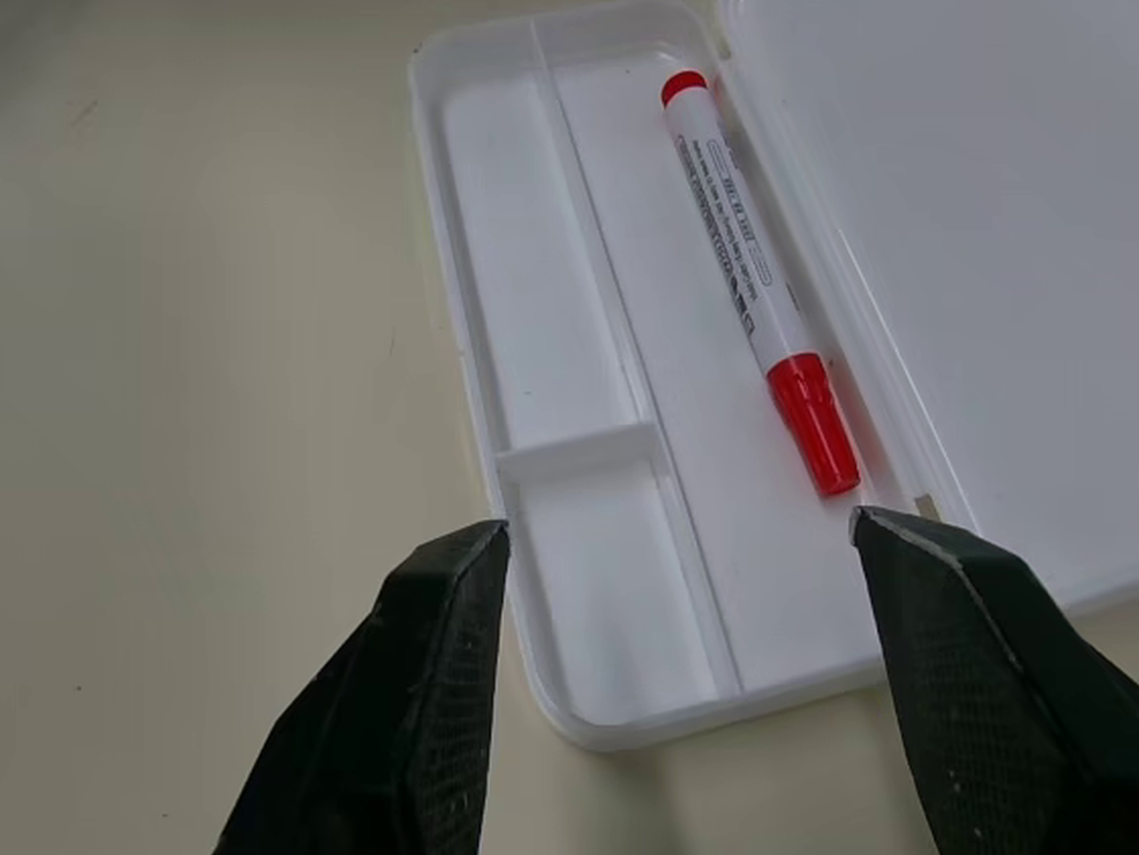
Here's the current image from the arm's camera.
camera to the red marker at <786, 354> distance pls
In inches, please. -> 7.2 in
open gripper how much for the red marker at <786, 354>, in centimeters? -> 1.3 cm
